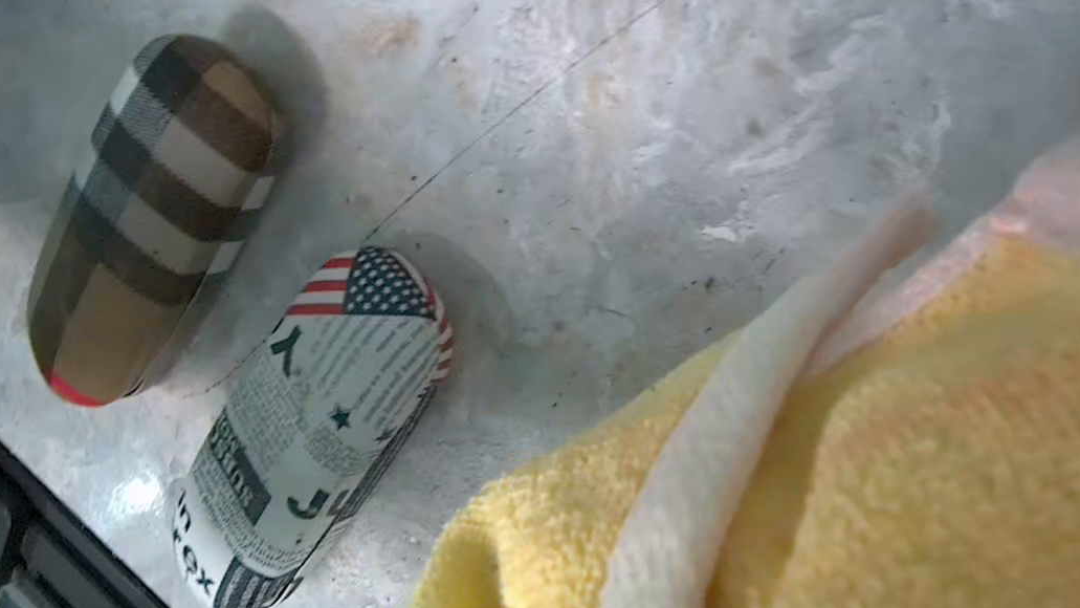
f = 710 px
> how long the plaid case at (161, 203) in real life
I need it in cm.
15.7 cm
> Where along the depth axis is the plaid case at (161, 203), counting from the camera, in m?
0.264 m
